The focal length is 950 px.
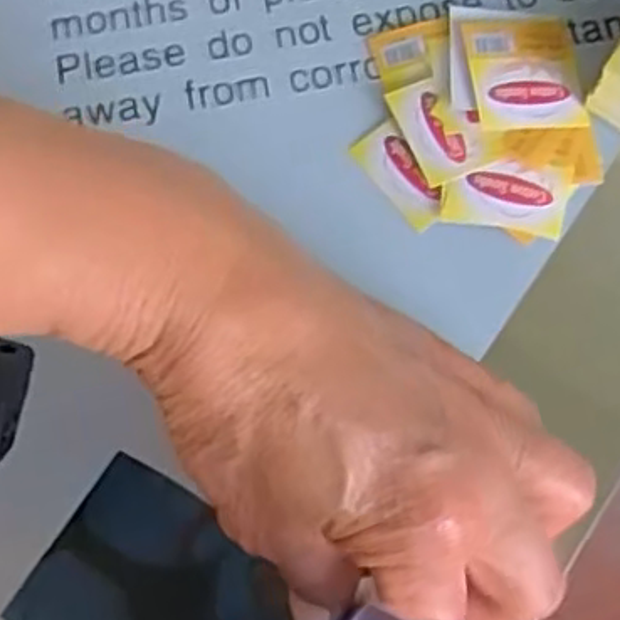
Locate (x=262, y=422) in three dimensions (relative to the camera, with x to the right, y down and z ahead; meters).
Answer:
(-0.010, 0.025, 0.209)

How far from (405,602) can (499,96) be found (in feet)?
0.594

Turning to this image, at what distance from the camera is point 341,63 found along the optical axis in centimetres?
34.3

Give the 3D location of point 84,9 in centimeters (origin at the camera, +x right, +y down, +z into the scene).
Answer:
(-8.1, -10.8, 35.6)

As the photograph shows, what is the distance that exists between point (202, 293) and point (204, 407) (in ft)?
0.088

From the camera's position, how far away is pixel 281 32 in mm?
348

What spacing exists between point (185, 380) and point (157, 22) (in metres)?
0.186

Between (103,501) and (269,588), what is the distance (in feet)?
0.190

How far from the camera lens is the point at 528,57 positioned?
0.334 m

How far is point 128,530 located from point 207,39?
0.175 m

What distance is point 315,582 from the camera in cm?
25.0

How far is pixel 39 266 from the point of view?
0.201m

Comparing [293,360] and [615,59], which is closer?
[293,360]

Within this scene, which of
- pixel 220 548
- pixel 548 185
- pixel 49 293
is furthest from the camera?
pixel 548 185

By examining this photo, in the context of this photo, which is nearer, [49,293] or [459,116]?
[49,293]

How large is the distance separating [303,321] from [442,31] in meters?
0.169

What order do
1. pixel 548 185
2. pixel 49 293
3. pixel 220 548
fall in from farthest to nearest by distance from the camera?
pixel 548 185 → pixel 220 548 → pixel 49 293

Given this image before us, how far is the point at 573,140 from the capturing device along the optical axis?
32.4 centimetres

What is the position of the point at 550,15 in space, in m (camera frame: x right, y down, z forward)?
(0.087, -0.106, 0.344)

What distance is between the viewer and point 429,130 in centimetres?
32.6

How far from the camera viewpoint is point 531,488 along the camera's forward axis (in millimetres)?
250

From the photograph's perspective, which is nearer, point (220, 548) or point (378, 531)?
point (378, 531)

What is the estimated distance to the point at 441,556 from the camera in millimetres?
214
